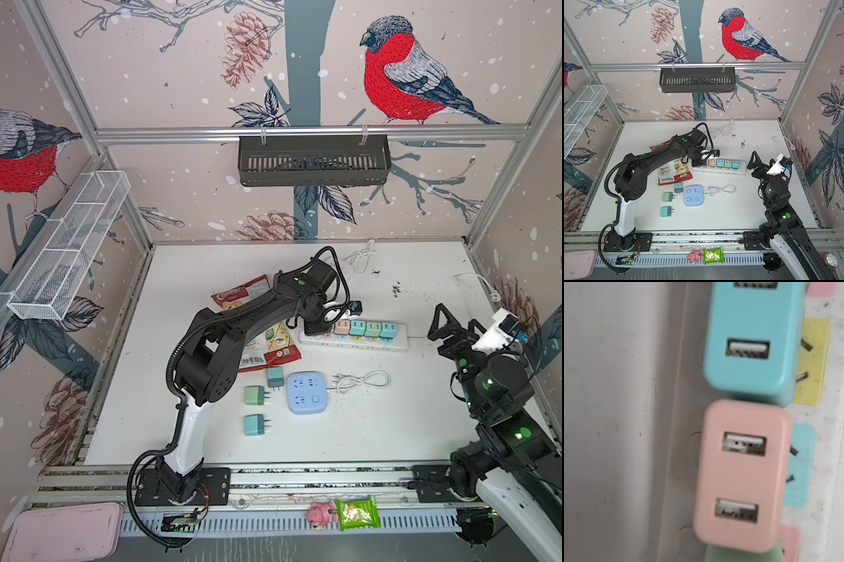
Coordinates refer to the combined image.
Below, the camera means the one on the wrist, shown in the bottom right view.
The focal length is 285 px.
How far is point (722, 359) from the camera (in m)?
0.08
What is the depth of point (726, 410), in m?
0.08
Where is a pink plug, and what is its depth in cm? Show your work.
Pixel: (741, 475)
Edges: (732, 548), (750, 403)
Span in the image = sqrt((750 - 732)^2 + (548 - 403)^2) = 146 px
Actual span: about 4.0 cm
Depth = focal length * actual span / span in the image = 285 * 4.0 / 146 = 7.8 cm
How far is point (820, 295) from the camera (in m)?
0.12
